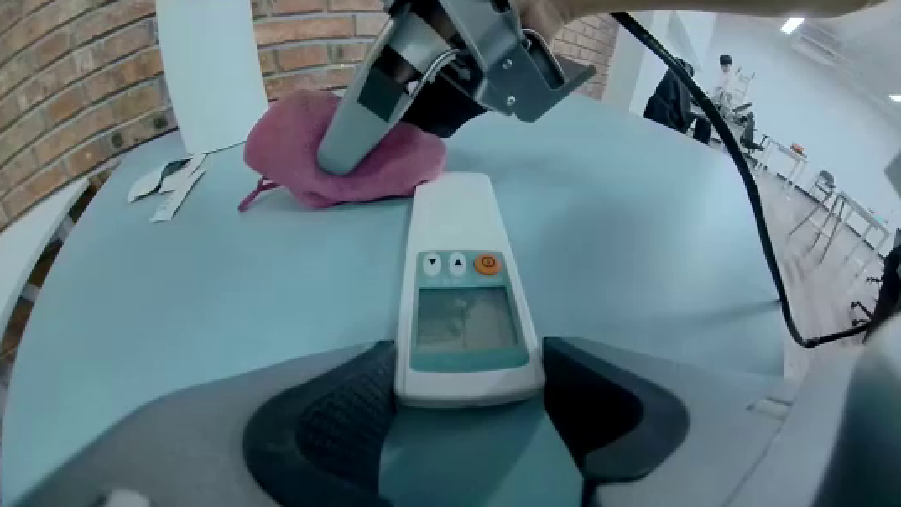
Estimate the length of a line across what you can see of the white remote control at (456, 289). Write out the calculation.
Actual size ≈ 5.0 cm
Edges: (401, 289), (522, 289)
Size in the image = 522 - 401 = 121 px
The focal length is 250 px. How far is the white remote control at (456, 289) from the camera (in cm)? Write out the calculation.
Distance = focal length × actual size / size in the image = 250 × 5.0 / 121 = 10.3 cm
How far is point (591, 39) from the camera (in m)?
1.066
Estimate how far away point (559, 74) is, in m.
0.147
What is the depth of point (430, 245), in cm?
11.4
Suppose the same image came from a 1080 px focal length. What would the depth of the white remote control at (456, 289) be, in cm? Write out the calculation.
Distance = focal length × actual size / size in the image = 1080 × 5.0 / 121 = 44.6 cm
